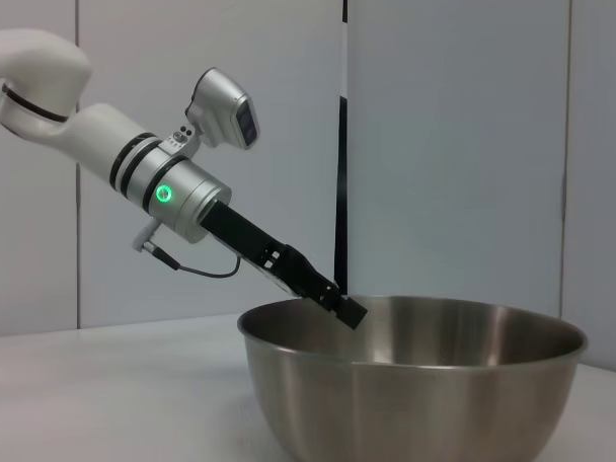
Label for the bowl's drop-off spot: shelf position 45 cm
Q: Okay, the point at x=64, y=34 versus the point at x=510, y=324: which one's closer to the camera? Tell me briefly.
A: The point at x=510, y=324, by the look of it.
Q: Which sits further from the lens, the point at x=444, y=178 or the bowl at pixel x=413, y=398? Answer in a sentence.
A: The point at x=444, y=178 lies farther out.
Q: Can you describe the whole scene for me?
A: A white and grey robot arm with a black gripper reaches down toward a shiny metal bowl on a white surface. A camera-like device is mounted on the arm, and a thin cable hangs beneath it. Plain pale panels fill the background.
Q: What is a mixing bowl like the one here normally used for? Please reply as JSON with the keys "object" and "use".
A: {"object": "mixing bowl", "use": "holding and mixing ingredients when preparing food"}
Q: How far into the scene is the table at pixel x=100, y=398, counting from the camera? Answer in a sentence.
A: I'd estimate 52.5 centimetres.
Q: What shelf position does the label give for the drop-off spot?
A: 45 cm
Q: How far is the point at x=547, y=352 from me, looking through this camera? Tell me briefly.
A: Close to 40.6 centimetres.
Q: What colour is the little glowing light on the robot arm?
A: The glowing light is green.
